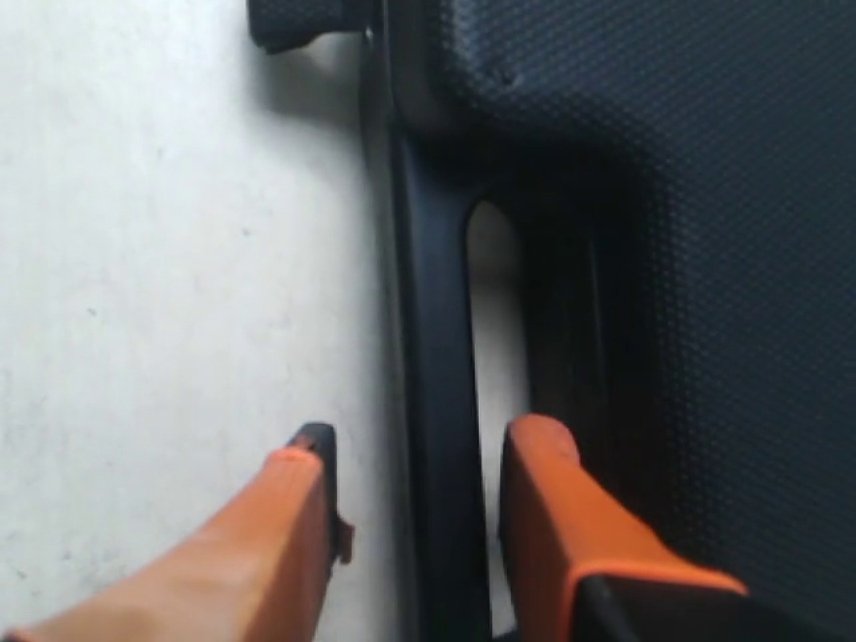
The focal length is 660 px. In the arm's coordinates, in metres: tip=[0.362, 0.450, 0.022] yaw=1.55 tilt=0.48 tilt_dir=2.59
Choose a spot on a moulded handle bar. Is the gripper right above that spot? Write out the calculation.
Moulded handle bar: pixel (436, 335)
Where the gripper would land: (422, 468)
Error right in the picture ≈ 0.000 m
Error up in the picture ≈ 0.025 m
Picture right, in the arm's axes = (cos(yaw), sin(yaw)) = (cos(1.55), sin(1.55)) = (0.021, 1.000)
Picture up, in the arm's axes = (-sin(yaw), cos(yaw)) = (-1.000, 0.021)
Move = error right × picture right + error up × picture up = 0.000 × (0.021, 1.000) + 0.025 × (-1.000, 0.021) = (-0.025, 0.001) m
Target = tip + move = (0.362, 0.450) + (-0.025, 0.001) = (0.337, 0.451) m
Distance to move = √((-0.025)² + 0.001²) = 0.025 m
Lined up (within 0.02 m)? 0.025 ≥ 0.02, so no
